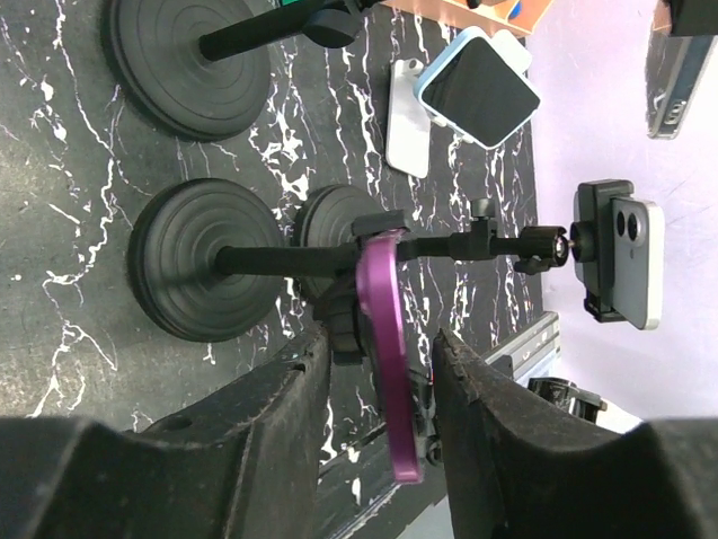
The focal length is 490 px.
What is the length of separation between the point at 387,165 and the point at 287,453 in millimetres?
427

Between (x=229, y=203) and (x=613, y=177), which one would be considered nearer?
(x=229, y=203)

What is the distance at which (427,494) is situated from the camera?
1.805 ft

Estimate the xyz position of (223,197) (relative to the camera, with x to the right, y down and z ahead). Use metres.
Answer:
(-0.093, -0.049, 0.343)

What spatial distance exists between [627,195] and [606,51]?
0.526m

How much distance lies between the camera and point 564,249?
309 mm

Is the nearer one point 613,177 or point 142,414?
point 142,414

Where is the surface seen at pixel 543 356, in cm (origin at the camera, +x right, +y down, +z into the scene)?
(30.9, 14.5, 79.2)

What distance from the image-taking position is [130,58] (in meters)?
0.289

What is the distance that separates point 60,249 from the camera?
0.278 metres

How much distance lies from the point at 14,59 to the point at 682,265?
78.0 cm

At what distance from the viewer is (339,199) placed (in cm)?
42.1

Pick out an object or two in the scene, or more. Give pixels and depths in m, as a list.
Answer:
- phone (379, 302): 0.125 m

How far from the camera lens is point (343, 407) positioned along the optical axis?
1.466ft

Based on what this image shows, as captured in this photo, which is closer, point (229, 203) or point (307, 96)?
point (229, 203)

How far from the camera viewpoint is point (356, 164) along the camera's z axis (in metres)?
0.455

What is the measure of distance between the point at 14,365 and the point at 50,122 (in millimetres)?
132

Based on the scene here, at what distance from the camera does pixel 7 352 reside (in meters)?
0.261
